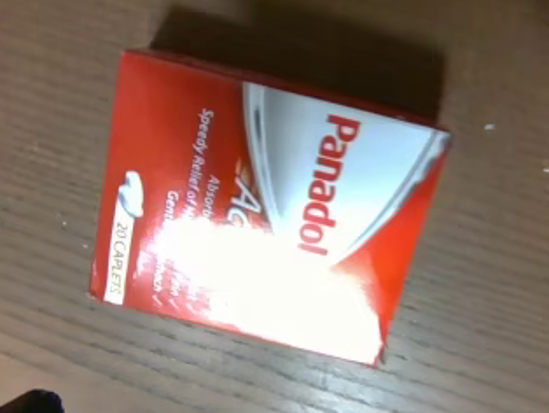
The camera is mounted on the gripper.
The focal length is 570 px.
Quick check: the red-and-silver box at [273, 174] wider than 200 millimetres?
no
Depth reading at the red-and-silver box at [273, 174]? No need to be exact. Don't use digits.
one hundred forty-four millimetres
